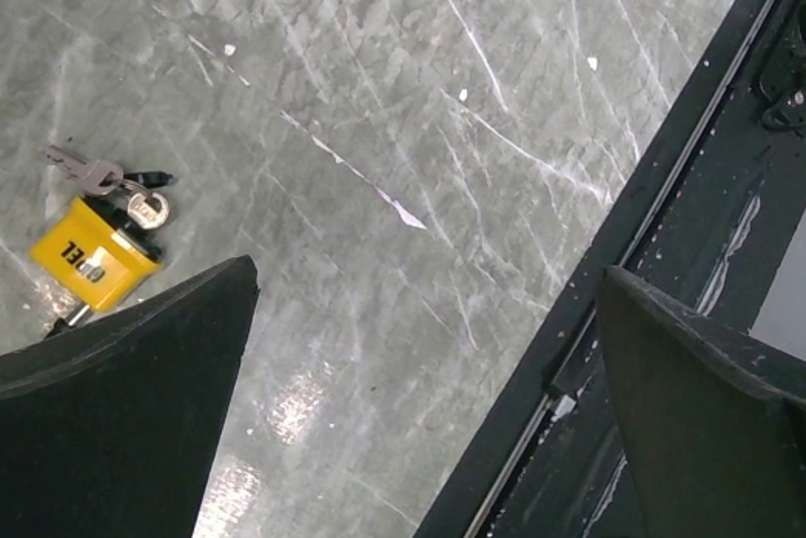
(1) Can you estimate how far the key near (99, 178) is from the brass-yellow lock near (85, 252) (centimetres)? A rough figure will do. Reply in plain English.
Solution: About 4 cm, straight-line.
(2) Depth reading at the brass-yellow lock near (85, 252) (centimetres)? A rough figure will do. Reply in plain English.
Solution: 28 cm or so.
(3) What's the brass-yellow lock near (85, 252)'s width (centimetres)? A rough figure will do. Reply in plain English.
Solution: 4 cm or so.
